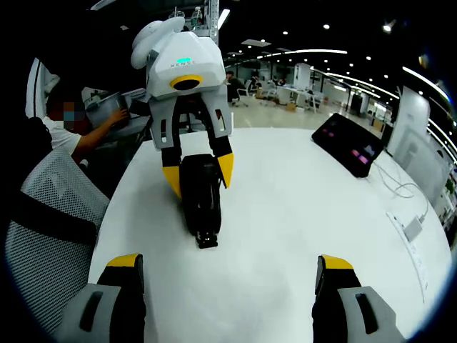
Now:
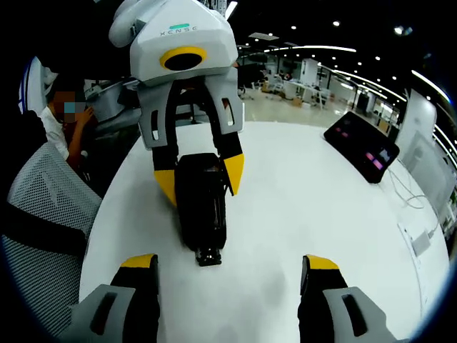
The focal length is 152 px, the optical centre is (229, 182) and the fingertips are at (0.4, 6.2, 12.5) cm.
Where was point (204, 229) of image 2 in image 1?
[203, 214]
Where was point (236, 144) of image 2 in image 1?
[227, 145]
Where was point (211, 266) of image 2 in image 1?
[208, 249]
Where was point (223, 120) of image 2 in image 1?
[216, 126]
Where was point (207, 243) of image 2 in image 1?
[205, 227]
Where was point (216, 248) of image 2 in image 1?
[213, 231]
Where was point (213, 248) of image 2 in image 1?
[210, 232]
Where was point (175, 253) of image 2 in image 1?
[178, 240]
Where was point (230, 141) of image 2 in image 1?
[222, 143]
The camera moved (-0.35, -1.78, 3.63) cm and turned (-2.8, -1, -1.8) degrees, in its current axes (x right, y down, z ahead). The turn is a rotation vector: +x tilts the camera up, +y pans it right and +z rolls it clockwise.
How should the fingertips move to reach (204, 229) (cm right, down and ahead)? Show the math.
Same point in image 1: (203, 214)
Lens distortion: too large to triangulate
Depth by eye: about 13.6 cm
Right of the camera: about -2.4 cm
Down from the camera: about 4.5 cm
Offset = (right, down, depth) - fingertips = (-2.4, 4.5, 13.6) - (0.4, 6.2, 12.5) = (-2.8, -1.7, 1.1) cm
Between the fingers? maybe
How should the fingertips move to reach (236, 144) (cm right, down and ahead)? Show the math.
Same point in image 1: (227, 145)
Lens distortion: small
Without the rotation = (227, 145) rotated by (2.8, 1, 1.8) degrees = (231, 137)
Disparity in y = 137 - 144 = -7 px, too small to triangulate
Depth by eye: about 14.4 cm
Right of the camera = (x - centre x) * depth / focal length = (236 - 229) * 14.4 / 152 = 0.7 cm
Down from the camera = (y - centre y) * depth / focal length = (144 - 182) * 14.4 / 152 = -3.6 cm
Offset = (right, down, depth) - fingertips = (0.7, -3.6, 14.4) - (0.4, 6.2, 12.5) = (0.3, -9.8, 1.9) cm
Between the fingers? no
